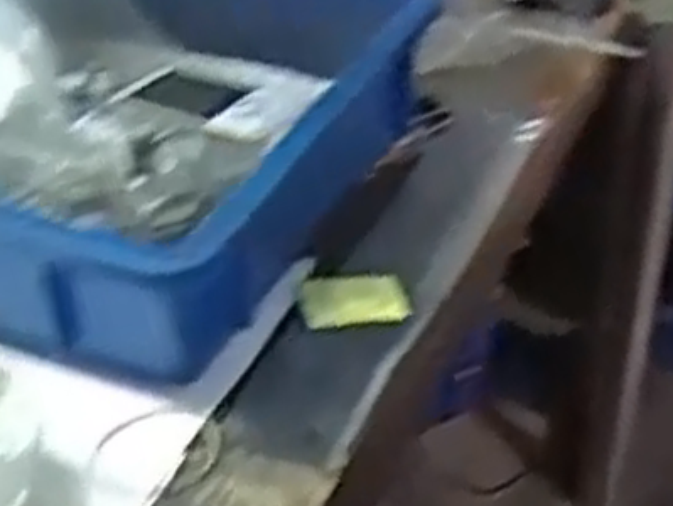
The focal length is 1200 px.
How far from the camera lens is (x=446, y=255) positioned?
0.58 metres

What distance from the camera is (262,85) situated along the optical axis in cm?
67.7

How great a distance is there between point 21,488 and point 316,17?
405 millimetres

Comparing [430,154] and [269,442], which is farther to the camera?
[430,154]

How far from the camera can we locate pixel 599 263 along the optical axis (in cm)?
128.6

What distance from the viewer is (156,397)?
48.3 centimetres

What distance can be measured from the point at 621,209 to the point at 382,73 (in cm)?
75.9

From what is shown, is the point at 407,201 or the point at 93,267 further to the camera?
the point at 407,201

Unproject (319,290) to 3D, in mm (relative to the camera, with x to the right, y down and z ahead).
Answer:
(-8, 17, 545)

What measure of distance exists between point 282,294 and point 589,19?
1.485ft

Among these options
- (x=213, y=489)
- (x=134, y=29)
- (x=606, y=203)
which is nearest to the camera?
(x=213, y=489)

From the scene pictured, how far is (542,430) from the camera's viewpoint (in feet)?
4.44

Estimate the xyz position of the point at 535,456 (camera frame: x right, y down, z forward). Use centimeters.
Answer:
(22.3, 22.7, 135.4)

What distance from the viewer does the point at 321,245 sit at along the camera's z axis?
0.59 m

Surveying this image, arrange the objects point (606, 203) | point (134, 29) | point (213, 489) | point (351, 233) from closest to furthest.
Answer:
point (213, 489), point (351, 233), point (134, 29), point (606, 203)

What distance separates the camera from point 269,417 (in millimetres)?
470

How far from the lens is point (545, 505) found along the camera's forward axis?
136.6 cm

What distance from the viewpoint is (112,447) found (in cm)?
45.4

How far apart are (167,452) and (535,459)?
3.134 feet

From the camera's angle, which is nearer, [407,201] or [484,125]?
[407,201]

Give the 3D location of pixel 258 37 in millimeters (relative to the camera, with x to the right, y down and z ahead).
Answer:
(-47, -130, 720)

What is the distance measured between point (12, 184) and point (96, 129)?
117mm
